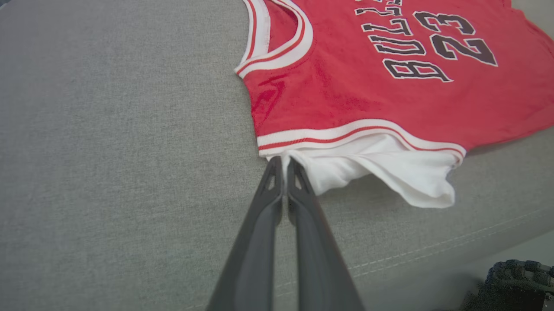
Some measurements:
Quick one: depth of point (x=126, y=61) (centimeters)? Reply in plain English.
Seen from the camera, point (x=126, y=61) lies at a depth of 19.3 cm.

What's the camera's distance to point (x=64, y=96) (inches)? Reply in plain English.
Seen from the camera, point (x=64, y=96) lies at a depth of 6.8 in.

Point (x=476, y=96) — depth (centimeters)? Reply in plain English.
From where the picture was taken, point (x=476, y=96) is about 21.1 cm away.

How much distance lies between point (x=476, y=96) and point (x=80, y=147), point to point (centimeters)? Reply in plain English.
distance from point (x=476, y=96) to point (x=80, y=147) is roughly 36.4 cm

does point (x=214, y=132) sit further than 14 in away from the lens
no

